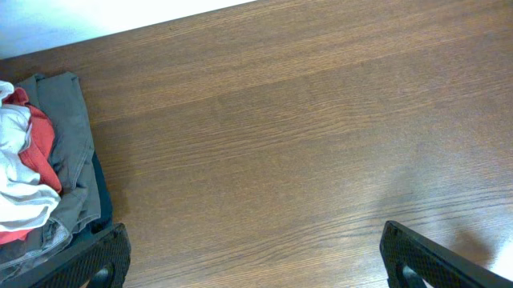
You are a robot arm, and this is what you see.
| gripper-closest of the white cloth located at (x=29, y=199) and the grey garment located at (x=54, y=92) | the white cloth |
| the red garment located at (x=34, y=156) distance from fingertips | 36.4cm |
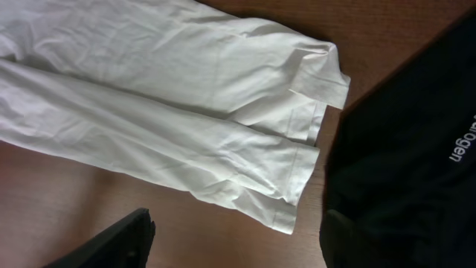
| the white cloth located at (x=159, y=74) distance from fingertips | 26.8cm |
